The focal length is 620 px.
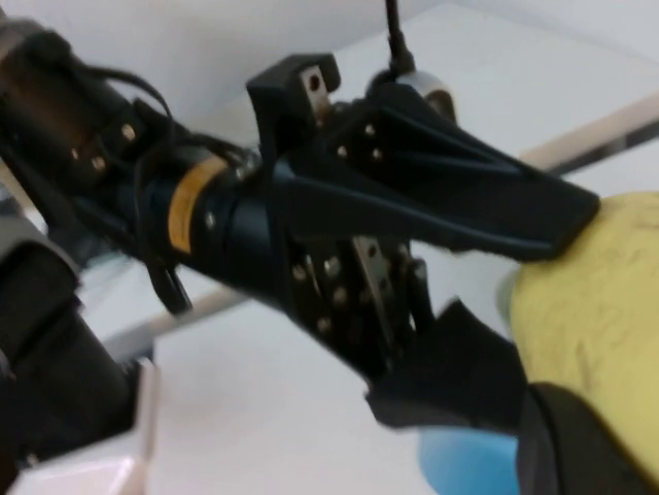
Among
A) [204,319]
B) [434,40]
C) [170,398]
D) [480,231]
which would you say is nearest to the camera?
[480,231]

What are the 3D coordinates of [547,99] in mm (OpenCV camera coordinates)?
(277, -204, 773)

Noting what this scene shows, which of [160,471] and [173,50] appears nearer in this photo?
[160,471]

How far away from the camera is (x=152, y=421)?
0.511 metres

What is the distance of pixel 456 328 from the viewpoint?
22.0cm

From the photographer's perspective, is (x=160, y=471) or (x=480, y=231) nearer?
(x=480, y=231)

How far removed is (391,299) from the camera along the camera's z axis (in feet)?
0.730

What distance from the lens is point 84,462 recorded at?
493mm

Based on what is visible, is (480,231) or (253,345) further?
(253,345)

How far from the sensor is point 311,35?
1.264 m

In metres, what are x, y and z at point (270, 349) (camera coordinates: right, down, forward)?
(-0.047, 0.075, 0.542)

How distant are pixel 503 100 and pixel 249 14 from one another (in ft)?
2.020

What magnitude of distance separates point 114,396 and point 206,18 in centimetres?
89.1

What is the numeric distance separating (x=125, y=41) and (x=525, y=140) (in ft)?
2.682

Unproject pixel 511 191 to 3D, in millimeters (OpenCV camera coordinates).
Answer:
(51, -20, 169)

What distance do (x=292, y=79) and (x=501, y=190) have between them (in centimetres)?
6.7

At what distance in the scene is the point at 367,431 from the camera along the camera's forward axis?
0.436 m

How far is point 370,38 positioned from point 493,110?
20.75 inches

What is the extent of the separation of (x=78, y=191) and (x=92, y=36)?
0.962 metres

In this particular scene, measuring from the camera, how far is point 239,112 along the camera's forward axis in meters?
1.112

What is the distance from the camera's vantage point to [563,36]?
92.4 cm

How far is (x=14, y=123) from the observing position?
32.7 cm

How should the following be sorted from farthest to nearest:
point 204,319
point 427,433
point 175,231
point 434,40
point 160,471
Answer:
point 434,40 > point 204,319 > point 160,471 > point 427,433 > point 175,231
